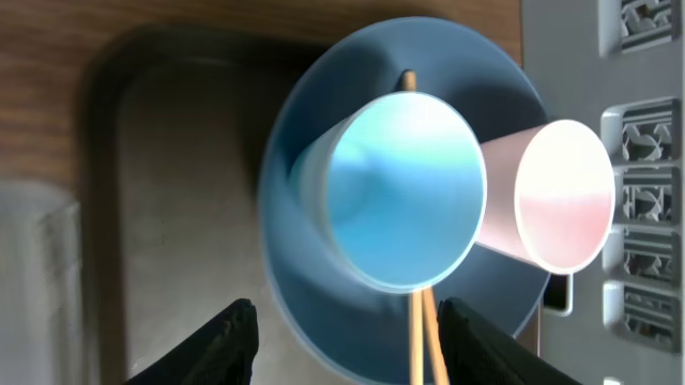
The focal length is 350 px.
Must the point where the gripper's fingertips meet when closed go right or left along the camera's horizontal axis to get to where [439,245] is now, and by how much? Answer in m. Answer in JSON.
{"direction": "right", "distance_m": 0.042}

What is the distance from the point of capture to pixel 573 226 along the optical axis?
189 millimetres

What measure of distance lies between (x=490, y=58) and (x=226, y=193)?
0.568 ft

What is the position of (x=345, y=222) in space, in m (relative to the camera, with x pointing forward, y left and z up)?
(0.214, 0.000, -0.018)

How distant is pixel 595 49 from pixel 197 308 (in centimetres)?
30.2

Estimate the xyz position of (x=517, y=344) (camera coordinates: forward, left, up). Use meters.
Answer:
(0.066, -0.033, -0.029)

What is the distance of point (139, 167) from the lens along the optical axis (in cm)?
17.3

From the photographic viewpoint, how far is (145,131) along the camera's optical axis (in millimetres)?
173

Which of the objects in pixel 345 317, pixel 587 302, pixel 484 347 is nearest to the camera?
pixel 484 347

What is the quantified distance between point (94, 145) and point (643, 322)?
0.339 metres

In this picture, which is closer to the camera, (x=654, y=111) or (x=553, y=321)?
(x=654, y=111)

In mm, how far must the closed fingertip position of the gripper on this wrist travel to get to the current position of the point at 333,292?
120

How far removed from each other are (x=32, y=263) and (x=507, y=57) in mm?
269

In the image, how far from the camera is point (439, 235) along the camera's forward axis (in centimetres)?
15.4

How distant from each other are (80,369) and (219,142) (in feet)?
0.424

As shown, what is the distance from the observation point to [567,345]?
26.6cm

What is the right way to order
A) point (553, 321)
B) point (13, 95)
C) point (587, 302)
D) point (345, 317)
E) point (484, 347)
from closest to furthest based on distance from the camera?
point (484, 347)
point (13, 95)
point (345, 317)
point (587, 302)
point (553, 321)

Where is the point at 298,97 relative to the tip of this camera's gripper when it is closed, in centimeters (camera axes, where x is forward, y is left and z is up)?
(6.2, 2.0, 7.7)

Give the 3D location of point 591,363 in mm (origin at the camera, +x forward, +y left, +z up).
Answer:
(253, -181, -125)

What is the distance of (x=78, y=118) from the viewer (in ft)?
0.522

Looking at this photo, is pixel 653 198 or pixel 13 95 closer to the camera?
pixel 13 95

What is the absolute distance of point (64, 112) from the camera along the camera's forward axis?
15.9 cm

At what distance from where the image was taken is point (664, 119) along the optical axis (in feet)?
0.686

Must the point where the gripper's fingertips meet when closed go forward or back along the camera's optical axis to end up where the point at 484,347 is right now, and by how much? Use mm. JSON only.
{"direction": "back", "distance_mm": 28}

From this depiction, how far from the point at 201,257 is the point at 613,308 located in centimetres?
27.5

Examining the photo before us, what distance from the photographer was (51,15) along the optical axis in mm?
158

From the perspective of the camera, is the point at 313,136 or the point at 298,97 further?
the point at 313,136
